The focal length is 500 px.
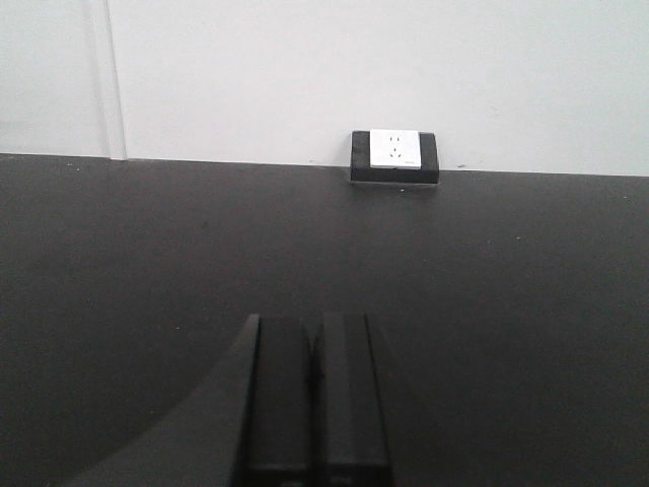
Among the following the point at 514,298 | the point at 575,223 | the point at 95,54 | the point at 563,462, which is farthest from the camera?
the point at 95,54

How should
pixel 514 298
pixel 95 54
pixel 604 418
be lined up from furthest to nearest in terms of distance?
pixel 95 54 → pixel 514 298 → pixel 604 418

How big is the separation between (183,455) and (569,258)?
597 millimetres

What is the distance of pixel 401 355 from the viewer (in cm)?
40.2

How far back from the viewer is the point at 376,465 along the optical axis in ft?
0.237

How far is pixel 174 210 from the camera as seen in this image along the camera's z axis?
68.1 centimetres

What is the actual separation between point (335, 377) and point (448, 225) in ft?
1.956

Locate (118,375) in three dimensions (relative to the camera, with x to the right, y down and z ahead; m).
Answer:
(-0.142, 0.113, 0.371)

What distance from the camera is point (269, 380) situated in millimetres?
93

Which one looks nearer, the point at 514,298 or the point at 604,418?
the point at 604,418

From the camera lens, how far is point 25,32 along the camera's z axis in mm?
818

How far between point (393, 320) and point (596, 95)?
2.024ft

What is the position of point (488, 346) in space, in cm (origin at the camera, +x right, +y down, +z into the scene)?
(14.5, 10.3, 41.7)

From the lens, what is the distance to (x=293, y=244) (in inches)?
23.33

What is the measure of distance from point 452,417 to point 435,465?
29.8 centimetres

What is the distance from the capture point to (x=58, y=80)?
0.852 meters

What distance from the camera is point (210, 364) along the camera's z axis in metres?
0.386

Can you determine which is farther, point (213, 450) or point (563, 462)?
point (563, 462)

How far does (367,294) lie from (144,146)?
580mm

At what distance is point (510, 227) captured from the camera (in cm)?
65.8

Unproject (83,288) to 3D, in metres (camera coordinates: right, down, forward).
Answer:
(-0.217, 0.064, 0.482)

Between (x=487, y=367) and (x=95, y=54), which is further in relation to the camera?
(x=95, y=54)

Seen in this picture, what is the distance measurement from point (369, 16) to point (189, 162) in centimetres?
39.1
